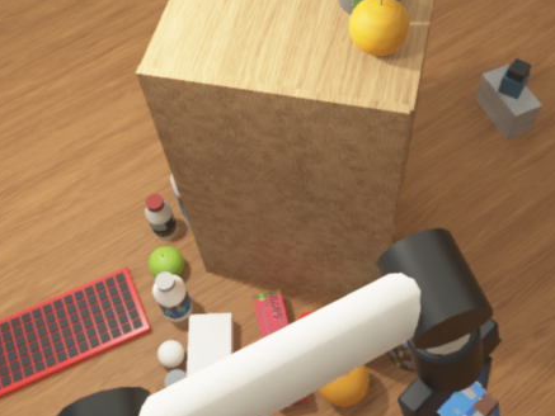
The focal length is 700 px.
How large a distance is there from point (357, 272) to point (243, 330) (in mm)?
230

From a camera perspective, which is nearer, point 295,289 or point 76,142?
point 295,289

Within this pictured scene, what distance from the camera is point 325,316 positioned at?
52.8 cm

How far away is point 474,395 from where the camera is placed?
776 mm

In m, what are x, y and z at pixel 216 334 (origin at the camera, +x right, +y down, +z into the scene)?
(-0.099, 0.206, 1.139)

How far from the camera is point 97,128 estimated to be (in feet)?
4.651

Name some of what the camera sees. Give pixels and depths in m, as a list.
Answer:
- bottle (172, 297): 1.120 m
- block (506, 107): 1.293 m

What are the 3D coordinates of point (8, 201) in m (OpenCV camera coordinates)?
(-0.519, -0.013, 1.342)

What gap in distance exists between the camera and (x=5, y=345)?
1.173 m

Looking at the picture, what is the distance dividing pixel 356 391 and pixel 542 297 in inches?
14.60

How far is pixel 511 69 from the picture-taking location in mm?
1254

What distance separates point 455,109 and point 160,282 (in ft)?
2.236

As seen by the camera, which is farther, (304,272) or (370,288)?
(304,272)

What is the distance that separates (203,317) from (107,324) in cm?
17.0

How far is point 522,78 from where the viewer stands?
4.096 feet

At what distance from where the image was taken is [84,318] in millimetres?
1191

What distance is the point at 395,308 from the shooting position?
1.742ft
